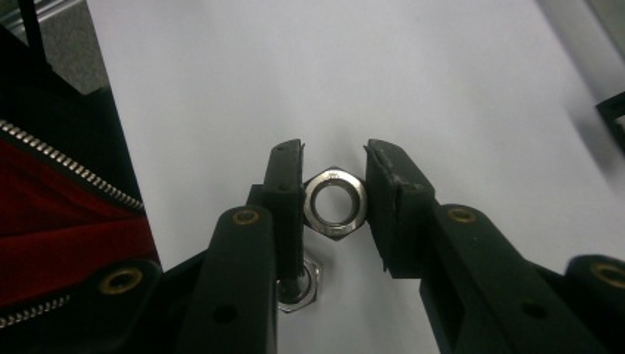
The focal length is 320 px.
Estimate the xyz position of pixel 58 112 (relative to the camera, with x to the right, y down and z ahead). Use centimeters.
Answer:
(-14.6, -3.7, 18.2)

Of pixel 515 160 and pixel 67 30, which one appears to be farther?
pixel 67 30

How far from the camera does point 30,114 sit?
0.173 m

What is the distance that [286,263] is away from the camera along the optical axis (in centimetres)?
7.2

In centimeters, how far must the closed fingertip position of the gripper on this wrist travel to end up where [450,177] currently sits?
4.4

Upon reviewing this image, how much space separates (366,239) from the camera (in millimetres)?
122

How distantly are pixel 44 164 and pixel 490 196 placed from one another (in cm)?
17.5

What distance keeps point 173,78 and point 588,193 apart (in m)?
0.172

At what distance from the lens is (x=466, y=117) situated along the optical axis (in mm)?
123

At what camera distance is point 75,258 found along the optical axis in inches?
5.39

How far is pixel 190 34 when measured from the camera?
0.147 m

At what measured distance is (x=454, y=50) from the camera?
0.127 metres

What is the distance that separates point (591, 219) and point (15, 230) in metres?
0.217

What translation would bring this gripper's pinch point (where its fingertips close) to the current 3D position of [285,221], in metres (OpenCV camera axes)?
(-0.015, 0.003, -0.043)

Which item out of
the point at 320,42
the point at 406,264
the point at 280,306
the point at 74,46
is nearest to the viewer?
the point at 406,264

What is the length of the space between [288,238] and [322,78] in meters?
0.084

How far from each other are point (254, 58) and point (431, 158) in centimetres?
8.6

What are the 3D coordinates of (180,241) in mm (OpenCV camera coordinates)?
(-55, 27, 133)

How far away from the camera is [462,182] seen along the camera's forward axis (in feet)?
0.392

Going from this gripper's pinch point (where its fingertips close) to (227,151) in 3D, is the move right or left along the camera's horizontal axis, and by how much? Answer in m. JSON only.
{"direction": "left", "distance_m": 0.044}

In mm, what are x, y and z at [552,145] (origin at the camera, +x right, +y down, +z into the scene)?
(88, -12, 117)

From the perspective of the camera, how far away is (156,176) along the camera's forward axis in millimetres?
140

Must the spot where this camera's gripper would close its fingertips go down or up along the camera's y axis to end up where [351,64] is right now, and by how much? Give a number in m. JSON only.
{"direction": "up", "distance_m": 0.053}

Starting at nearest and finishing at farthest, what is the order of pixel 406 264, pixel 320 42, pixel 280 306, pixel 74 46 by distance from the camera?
pixel 406 264
pixel 280 306
pixel 320 42
pixel 74 46

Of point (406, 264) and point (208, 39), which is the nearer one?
point (406, 264)

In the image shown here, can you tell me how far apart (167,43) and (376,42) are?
0.314ft

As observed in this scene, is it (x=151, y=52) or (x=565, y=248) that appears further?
(x=151, y=52)
